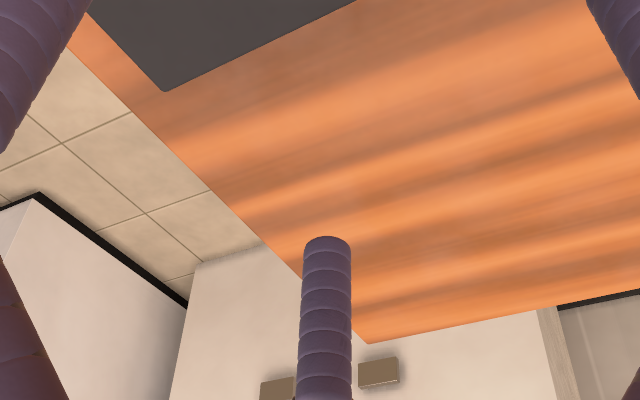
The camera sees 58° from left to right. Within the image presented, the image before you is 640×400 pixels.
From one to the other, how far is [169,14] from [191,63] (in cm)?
1.9

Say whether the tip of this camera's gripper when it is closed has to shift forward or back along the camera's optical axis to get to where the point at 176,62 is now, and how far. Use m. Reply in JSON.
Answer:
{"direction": "forward", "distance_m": 0.065}

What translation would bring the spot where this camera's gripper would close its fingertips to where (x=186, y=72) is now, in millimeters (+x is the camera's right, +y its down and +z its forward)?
(-49, -19, 68)

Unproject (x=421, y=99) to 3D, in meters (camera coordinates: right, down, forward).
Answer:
(0.042, -0.042, 0.240)

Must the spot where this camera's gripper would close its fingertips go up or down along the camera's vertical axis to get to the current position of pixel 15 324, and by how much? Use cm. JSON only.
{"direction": "down", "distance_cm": 3.7}

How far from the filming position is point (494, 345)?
129.3 cm

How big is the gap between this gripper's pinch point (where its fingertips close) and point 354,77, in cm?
10.8

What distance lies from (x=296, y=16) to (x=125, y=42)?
56 millimetres

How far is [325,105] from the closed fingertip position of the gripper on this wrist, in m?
0.118

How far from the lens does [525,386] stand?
120.9cm

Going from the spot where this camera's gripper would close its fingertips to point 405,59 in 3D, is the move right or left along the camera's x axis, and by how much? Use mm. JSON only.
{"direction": "right", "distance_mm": 29}

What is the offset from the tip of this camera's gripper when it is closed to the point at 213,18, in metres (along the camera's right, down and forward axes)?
(-0.037, -0.032, 0.052)

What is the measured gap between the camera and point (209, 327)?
1.756 metres

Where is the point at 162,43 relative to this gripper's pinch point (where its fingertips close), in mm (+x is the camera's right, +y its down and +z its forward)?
(-55, -26, 59)

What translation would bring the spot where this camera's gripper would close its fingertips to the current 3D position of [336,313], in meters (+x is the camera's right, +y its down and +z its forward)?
(0.000, 0.054, 0.023)

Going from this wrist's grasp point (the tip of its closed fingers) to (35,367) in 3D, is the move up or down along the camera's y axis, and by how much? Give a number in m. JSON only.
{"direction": "down", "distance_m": 0.041}

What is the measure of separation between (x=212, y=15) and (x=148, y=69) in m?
0.032

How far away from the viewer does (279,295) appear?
1695 millimetres

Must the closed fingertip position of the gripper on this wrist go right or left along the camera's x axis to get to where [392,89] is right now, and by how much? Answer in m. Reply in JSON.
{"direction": "right", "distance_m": 0.026}

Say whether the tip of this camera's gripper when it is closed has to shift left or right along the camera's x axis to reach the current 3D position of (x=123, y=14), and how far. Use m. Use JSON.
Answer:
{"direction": "left", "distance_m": 0.065}
